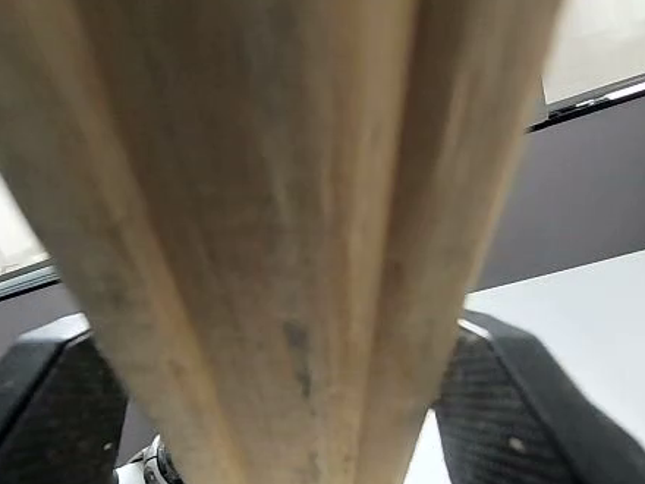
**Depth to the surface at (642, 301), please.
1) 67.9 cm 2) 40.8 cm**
1

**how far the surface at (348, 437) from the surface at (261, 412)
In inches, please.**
0.7 in

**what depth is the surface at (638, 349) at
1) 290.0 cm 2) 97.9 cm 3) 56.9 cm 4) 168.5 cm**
3

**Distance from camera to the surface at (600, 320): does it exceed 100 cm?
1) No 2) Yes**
1

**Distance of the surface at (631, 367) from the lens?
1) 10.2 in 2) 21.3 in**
2

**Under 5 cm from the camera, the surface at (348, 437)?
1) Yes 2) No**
2

